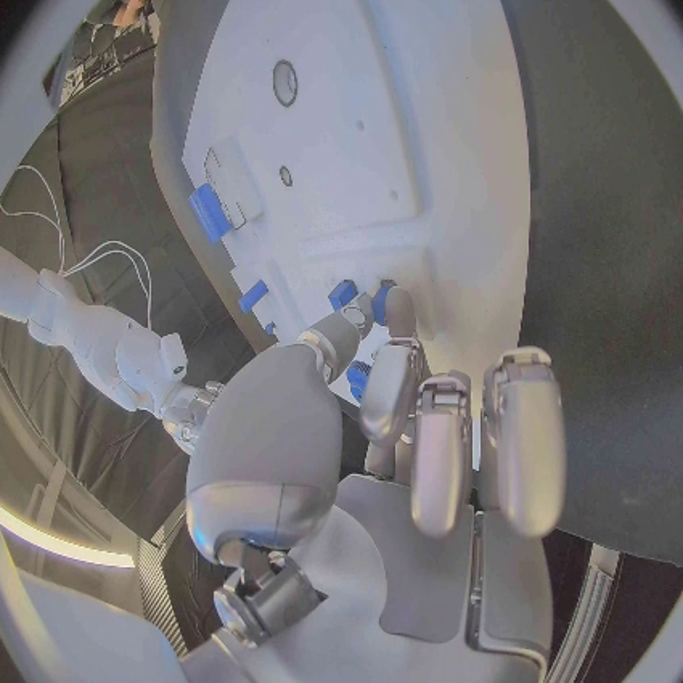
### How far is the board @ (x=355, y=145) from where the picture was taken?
9.2 cm

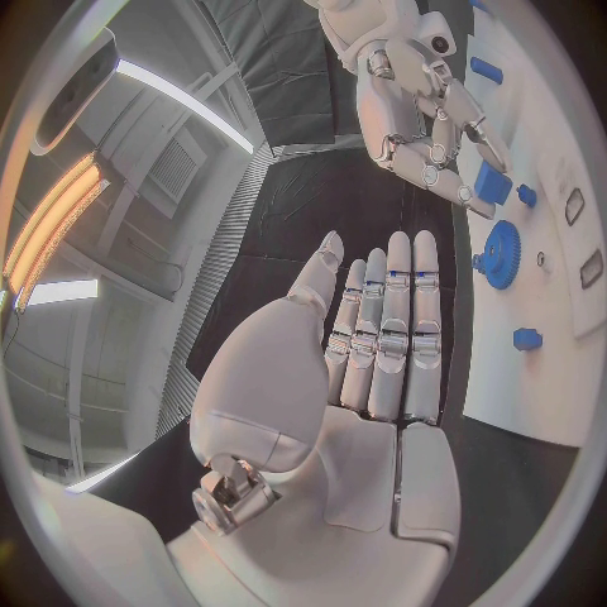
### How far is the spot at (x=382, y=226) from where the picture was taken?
73.7 cm

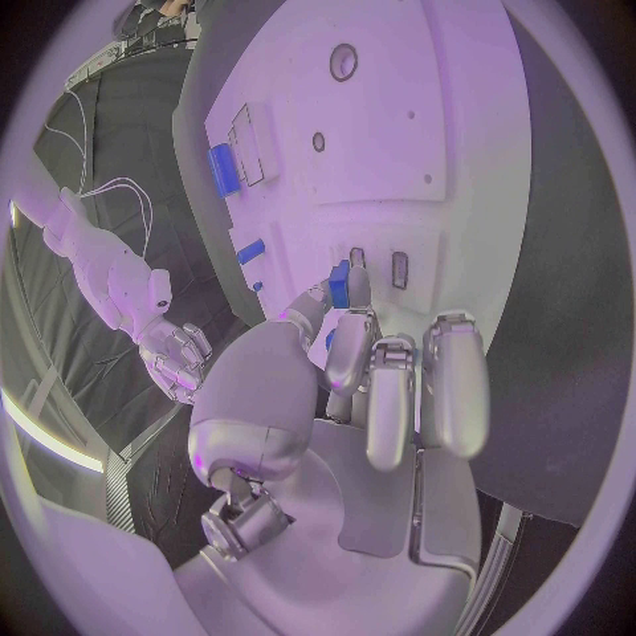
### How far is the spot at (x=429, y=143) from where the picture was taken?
6.9 cm

